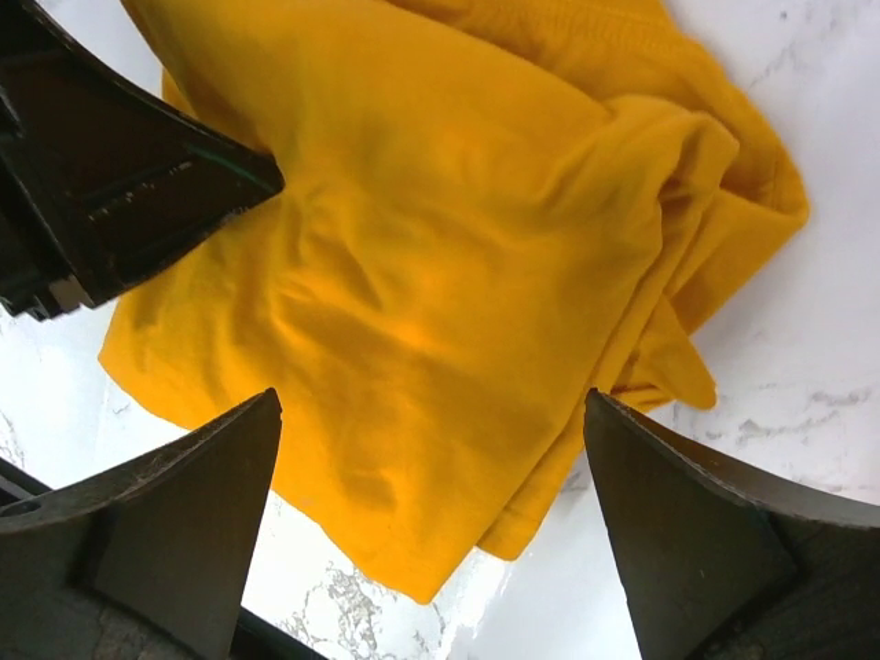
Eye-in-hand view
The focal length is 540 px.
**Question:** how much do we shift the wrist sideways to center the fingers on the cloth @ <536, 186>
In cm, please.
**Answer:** Right by 3.1 centimetres.

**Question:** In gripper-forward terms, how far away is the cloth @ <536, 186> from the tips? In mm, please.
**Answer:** 51 millimetres.

